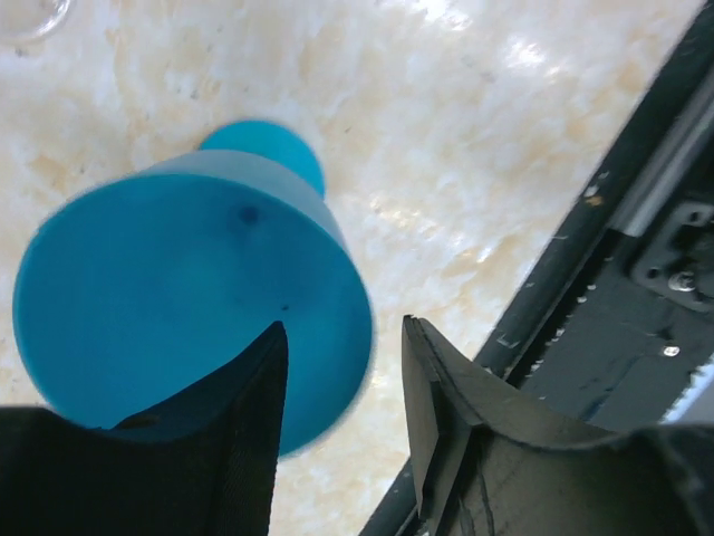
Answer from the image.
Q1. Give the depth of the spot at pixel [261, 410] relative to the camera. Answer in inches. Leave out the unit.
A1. 3.8

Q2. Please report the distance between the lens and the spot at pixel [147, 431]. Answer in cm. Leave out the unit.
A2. 6.7

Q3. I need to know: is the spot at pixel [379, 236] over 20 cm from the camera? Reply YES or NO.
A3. YES

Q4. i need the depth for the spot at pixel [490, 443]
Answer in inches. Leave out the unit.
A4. 2.4

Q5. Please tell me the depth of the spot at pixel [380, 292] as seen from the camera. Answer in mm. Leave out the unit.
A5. 298

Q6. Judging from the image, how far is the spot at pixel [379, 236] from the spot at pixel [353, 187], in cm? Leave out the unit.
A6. 3.4

